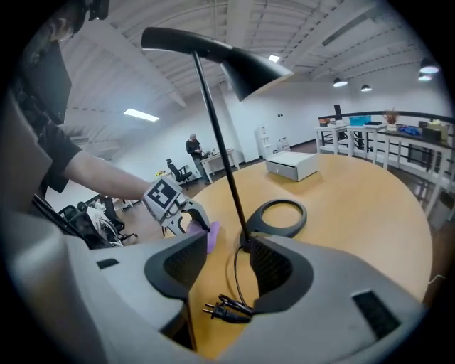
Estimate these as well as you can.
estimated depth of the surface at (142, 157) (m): 3.32
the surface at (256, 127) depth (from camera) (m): 3.22
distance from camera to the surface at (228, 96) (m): 2.79
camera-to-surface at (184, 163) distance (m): 3.56
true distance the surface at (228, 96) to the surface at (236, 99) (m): 0.26
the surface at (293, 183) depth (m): 0.40
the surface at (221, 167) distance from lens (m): 3.70
